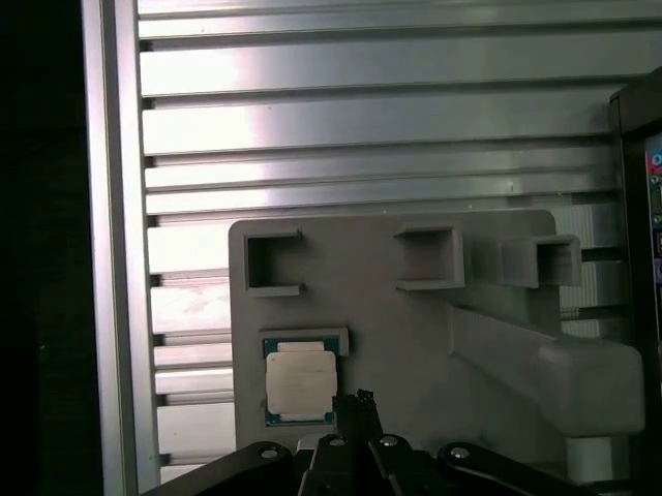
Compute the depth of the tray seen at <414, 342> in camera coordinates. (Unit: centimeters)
About 26.9 cm
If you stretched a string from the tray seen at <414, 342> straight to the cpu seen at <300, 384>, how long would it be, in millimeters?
About 79 mm
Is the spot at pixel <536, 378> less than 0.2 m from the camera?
Yep
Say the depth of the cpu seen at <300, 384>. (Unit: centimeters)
About 25.1 cm
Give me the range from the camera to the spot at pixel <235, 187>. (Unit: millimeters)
About 276 mm
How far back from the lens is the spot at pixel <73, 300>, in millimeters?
About 1098 mm
